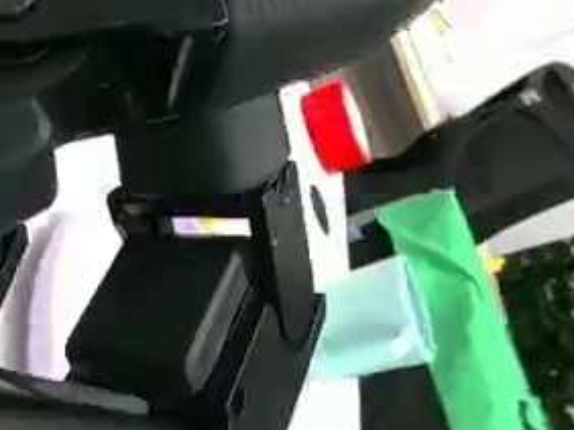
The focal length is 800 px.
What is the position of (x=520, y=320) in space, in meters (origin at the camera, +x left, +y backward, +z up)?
(-1.159, -4.095, -0.536)

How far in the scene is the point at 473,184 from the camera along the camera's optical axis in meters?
1.512

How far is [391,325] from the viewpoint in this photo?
53.8 cm

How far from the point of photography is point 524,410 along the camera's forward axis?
1133 millimetres

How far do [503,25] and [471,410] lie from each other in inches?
62.26

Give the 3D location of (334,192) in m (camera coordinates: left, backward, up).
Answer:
(-0.050, -0.878, 0.023)

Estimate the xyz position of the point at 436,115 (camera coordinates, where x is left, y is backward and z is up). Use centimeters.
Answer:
(-34.6, -193.0, 23.2)

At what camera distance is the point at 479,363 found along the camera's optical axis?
1038 mm

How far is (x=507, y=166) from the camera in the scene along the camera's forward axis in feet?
4.921

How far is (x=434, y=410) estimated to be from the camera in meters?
0.996

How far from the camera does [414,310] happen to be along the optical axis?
55.2cm

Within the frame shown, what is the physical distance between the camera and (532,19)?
230.6cm

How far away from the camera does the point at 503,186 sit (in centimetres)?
149.0
